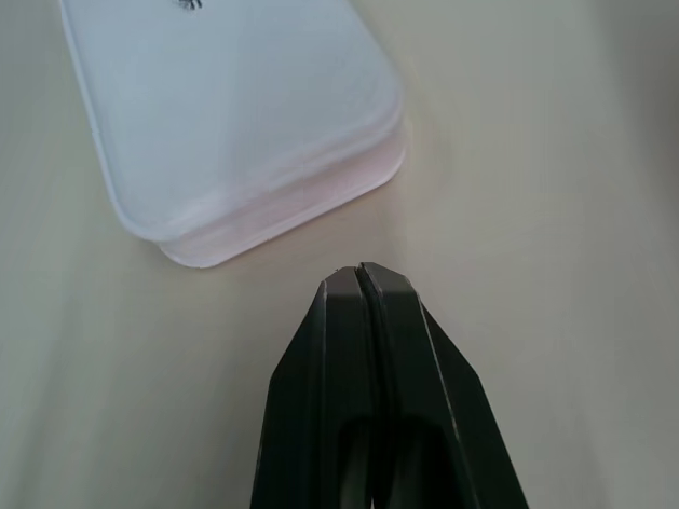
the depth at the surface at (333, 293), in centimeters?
7.5 cm
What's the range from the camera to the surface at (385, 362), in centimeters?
6.1 cm
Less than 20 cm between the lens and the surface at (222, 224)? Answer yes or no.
yes
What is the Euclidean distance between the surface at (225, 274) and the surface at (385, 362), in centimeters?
9.1 cm
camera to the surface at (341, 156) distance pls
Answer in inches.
4.6 in
